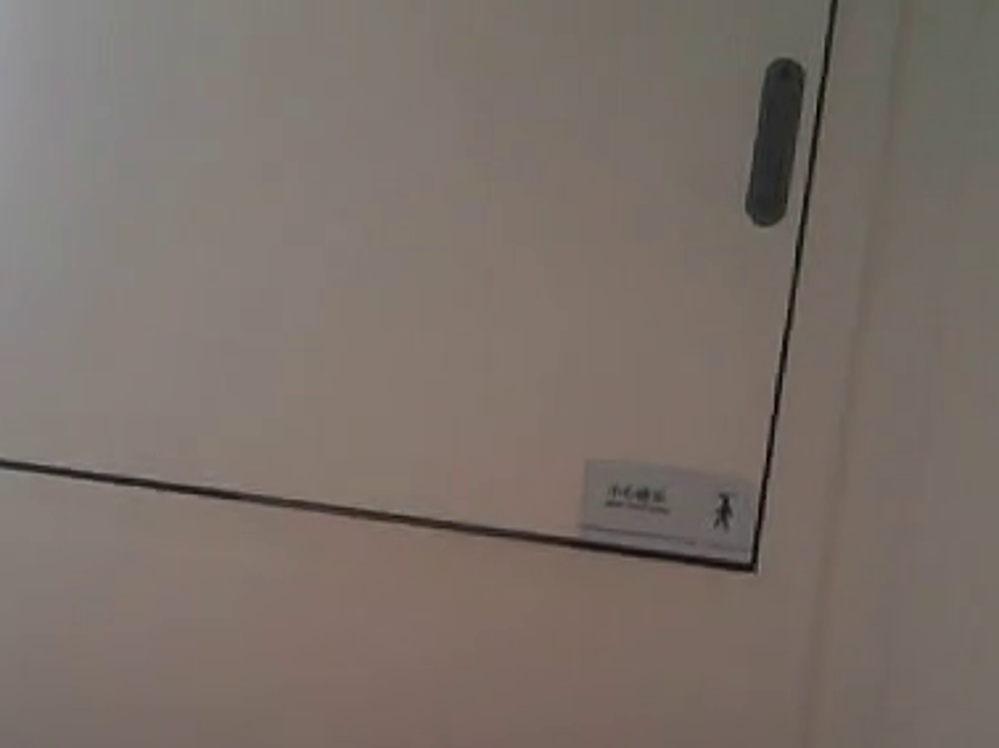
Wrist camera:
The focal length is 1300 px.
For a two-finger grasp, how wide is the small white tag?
I'd estimate 6.6 centimeters.
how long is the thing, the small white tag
Probably 13.7 centimeters.
